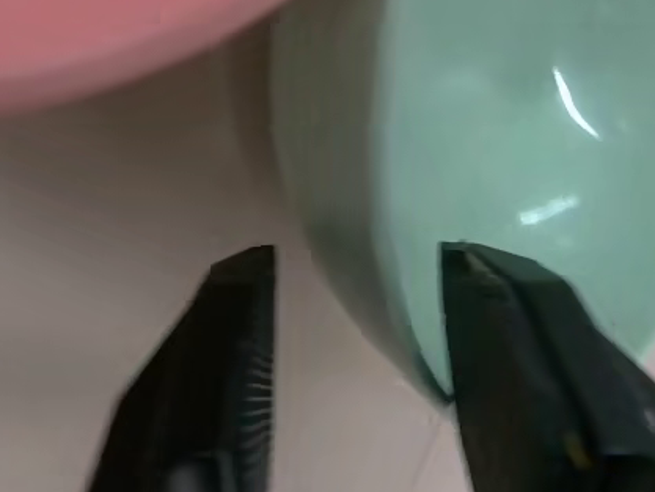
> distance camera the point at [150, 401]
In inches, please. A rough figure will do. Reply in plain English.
Measured from the camera, the point at [150, 401] is 3 in away.
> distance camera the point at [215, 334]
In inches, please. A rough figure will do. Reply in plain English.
Measured from the camera, the point at [215, 334] is 3 in away.
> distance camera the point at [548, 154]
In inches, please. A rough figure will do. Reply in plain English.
Measured from the camera, the point at [548, 154] is 6 in away.
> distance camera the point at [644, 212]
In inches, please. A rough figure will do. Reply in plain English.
Measured from the camera, the point at [644, 212] is 6 in away.
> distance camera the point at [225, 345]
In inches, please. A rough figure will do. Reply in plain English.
Measured from the camera, the point at [225, 345] is 3 in away.
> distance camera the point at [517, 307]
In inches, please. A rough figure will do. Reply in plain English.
Measured from the camera, the point at [517, 307] is 3 in away.
